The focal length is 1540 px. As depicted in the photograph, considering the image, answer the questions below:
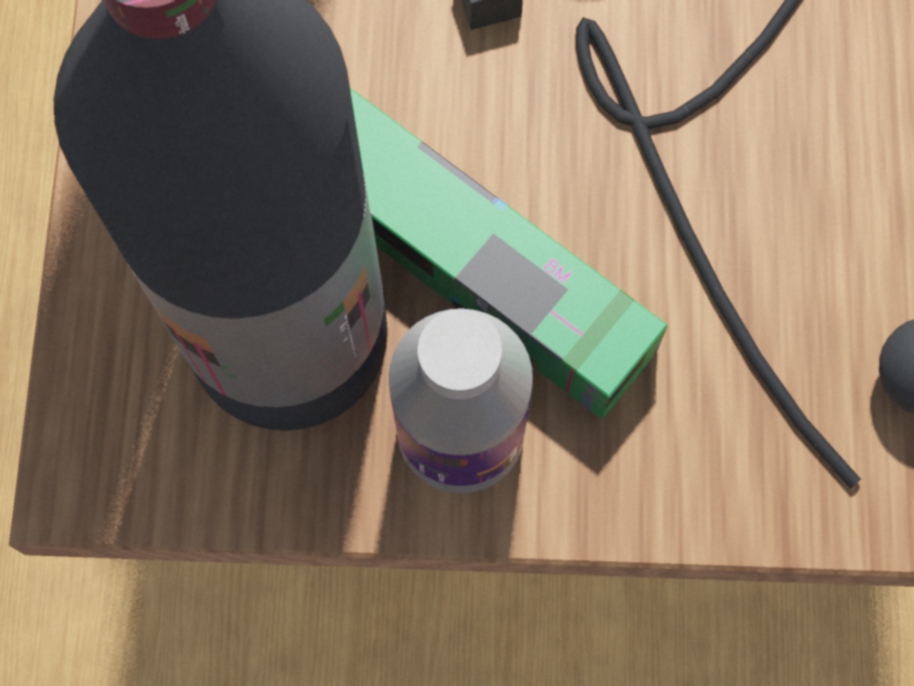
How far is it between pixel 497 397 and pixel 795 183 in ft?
0.694

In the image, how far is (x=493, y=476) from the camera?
0.643 m

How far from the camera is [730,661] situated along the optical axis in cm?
151.9

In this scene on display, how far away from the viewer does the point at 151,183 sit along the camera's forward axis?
433mm

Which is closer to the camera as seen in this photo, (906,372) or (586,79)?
(906,372)

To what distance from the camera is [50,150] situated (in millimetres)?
1687

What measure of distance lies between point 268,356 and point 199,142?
0.153m

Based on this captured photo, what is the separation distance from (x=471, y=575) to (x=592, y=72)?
0.910 meters

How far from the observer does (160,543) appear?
0.652m

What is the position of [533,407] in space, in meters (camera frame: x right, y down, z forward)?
(0.033, 0.028, 0.669)

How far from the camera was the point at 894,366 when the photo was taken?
0.640 metres

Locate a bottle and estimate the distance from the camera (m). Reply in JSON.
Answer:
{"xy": [460, 399], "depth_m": 0.562}

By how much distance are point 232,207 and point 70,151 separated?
0.169ft

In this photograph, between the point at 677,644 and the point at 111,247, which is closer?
the point at 111,247

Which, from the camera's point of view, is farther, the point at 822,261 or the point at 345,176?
the point at 822,261

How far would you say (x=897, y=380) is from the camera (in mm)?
640

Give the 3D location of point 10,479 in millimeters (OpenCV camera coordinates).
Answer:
(-456, 140, 1578)

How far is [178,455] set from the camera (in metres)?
0.663
